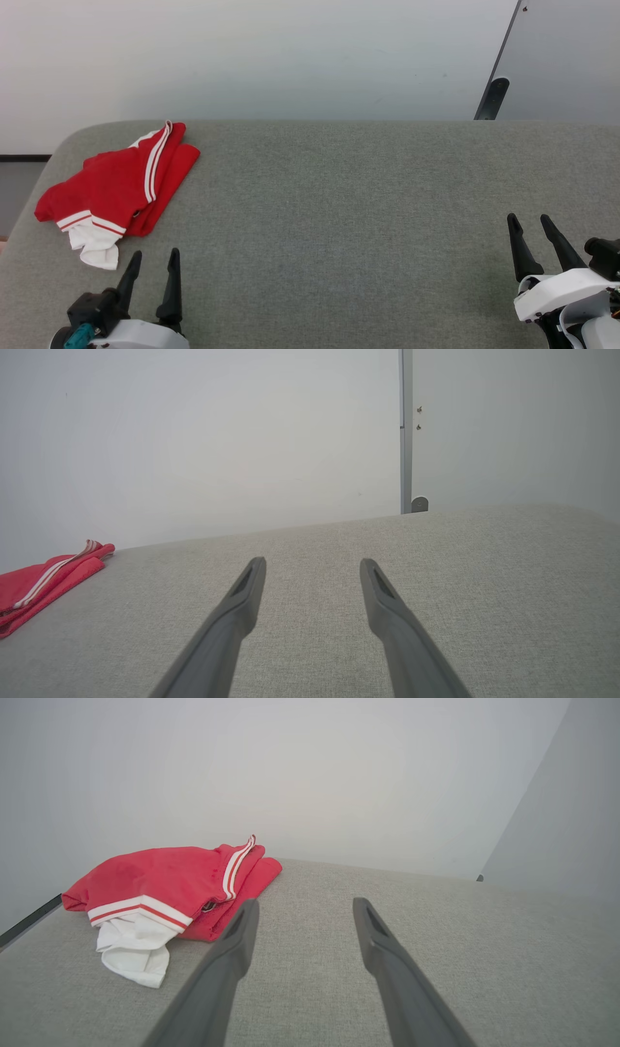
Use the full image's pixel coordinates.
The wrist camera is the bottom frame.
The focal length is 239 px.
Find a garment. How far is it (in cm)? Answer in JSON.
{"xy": [159, 886], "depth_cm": 23.7}
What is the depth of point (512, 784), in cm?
61.6
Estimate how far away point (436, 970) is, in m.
0.25
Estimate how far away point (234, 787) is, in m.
0.62
